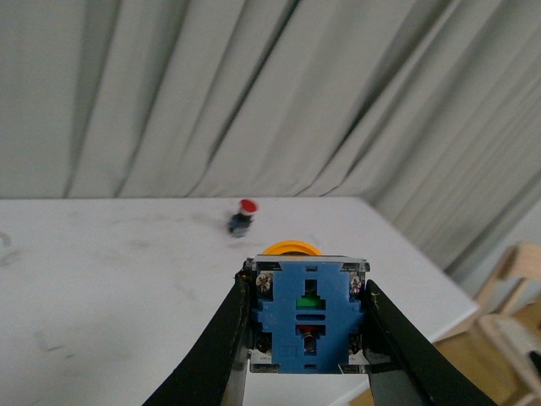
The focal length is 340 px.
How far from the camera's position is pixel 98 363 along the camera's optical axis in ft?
1.282

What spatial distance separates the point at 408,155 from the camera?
3.323 feet

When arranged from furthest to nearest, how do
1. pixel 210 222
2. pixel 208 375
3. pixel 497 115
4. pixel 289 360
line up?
pixel 497 115
pixel 210 222
pixel 289 360
pixel 208 375

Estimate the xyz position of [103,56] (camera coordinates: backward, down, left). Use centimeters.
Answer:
(-43.9, -19.9, 22.0)

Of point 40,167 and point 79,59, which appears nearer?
point 79,59

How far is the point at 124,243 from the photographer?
1.816ft

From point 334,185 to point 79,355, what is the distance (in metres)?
0.733

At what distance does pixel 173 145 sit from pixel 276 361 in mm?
538

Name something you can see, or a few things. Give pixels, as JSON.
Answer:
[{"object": "yellow cap", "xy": [292, 249]}]

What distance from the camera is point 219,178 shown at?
71.9cm

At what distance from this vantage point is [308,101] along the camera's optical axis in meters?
0.692

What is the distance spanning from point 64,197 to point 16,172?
0.089m

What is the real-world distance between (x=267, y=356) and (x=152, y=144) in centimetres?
52.9

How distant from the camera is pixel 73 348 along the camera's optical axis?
15.42 inches

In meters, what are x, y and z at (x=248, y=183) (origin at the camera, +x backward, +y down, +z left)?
(-0.779, -0.057, 0.053)

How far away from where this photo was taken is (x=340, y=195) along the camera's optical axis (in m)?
1.014

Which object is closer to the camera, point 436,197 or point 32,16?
point 32,16

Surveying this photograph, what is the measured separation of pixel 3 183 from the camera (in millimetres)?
494
